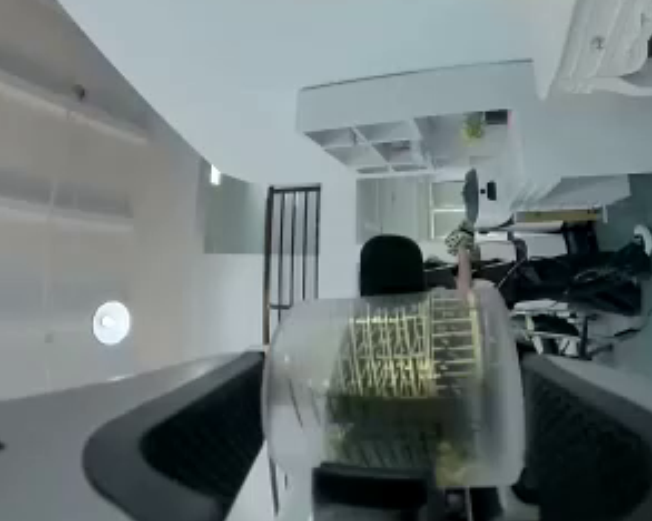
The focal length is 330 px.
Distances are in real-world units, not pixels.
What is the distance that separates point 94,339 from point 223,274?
1.790m

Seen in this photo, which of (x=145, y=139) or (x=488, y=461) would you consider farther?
(x=145, y=139)

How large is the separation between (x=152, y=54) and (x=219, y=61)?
0.328 meters

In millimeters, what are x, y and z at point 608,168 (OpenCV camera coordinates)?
(1254, -362, 1140)

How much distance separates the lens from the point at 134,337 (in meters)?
4.226

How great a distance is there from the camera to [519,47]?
1121mm

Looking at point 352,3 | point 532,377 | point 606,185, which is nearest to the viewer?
point 532,377

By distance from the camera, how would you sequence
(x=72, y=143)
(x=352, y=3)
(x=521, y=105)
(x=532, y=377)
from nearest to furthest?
(x=532, y=377) < (x=352, y=3) < (x=521, y=105) < (x=72, y=143)

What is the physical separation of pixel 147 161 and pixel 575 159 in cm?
480.1

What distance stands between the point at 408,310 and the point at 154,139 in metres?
5.141

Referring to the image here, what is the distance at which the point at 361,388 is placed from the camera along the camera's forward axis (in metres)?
0.104

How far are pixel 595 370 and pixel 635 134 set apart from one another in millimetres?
1748

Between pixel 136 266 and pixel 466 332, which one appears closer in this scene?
pixel 466 332

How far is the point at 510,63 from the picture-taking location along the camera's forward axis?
1.250 metres

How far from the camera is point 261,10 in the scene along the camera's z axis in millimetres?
1035

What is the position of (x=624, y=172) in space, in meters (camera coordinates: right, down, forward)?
(1.327, -0.337, 1.114)

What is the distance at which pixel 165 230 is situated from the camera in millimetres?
4554

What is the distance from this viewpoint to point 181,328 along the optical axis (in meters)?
4.753

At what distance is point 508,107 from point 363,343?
1.608m

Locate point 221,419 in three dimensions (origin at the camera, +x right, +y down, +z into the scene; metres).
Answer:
(-0.030, 0.046, 0.096)

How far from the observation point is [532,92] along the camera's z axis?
1.234 meters

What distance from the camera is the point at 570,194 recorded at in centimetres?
182.4
